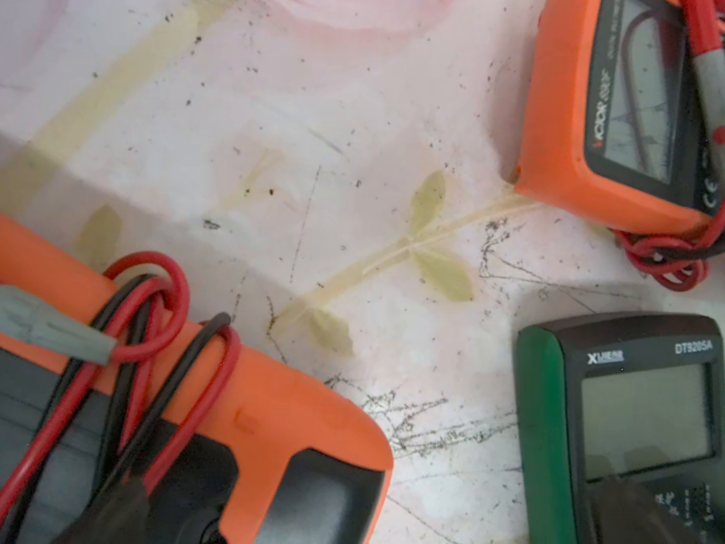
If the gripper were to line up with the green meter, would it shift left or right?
right

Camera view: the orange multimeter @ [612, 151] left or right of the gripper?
right

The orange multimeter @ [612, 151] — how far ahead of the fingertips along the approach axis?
92 millimeters

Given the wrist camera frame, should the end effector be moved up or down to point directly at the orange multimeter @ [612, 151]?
up

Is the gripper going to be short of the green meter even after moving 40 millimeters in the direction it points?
yes

